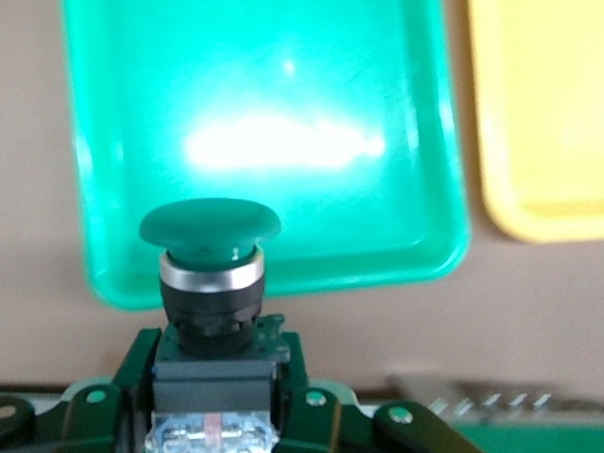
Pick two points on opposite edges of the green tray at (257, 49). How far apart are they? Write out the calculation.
Actual size ≈ 24.8 cm
Opposite edges: (72, 96), (446, 60)
Size in pixels = √((446 − 72)² + (96 − 60)²) = 376 px
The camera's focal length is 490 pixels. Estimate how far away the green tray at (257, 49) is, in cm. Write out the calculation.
Depth = focal length × actual size ÷ size in pixels = 490 × 24.8 ÷ 376 = 32.3 cm
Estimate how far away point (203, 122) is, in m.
0.345
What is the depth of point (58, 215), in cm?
34.6
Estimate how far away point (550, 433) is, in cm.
26.8
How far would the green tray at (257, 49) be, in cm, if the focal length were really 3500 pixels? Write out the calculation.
Depth = focal length × actual size ÷ size in pixels = 3500 × 24.8 ÷ 376 = 230.9 cm
